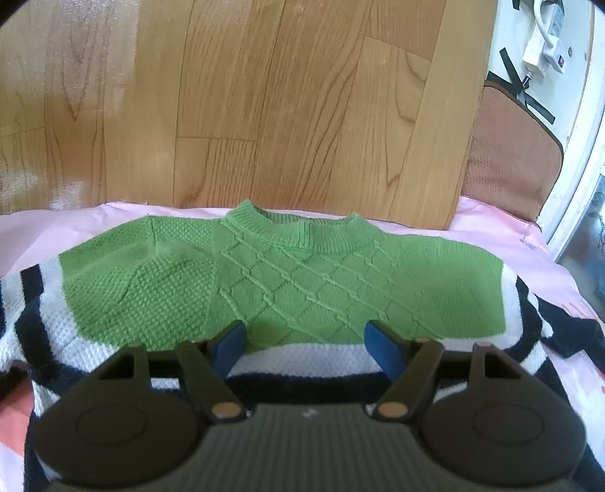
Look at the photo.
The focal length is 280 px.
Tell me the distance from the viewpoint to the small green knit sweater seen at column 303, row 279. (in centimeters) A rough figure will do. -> 21 centimeters or so.
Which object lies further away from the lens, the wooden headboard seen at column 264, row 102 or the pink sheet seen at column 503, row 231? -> Probably the pink sheet.
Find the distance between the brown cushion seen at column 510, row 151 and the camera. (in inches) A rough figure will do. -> Maybe 14 inches.
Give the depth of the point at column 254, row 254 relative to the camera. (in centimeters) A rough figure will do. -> Maybe 23 centimeters.
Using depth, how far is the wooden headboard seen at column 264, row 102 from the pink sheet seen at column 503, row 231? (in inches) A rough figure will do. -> I get 17 inches.
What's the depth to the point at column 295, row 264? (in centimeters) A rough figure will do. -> About 23 centimeters.
